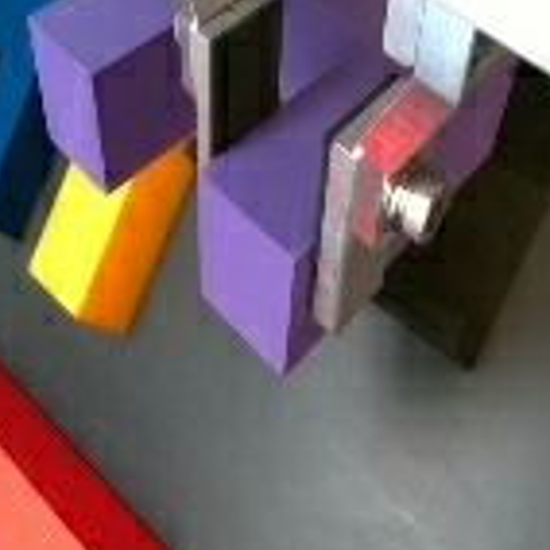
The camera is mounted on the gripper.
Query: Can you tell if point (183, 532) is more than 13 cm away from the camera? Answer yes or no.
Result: yes
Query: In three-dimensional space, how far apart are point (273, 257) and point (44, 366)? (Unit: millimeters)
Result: 225
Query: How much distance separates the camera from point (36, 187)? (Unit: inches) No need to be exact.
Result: 13
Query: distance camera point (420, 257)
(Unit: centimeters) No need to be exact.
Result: 24
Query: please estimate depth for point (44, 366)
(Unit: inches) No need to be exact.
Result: 13
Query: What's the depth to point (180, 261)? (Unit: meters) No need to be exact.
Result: 0.30
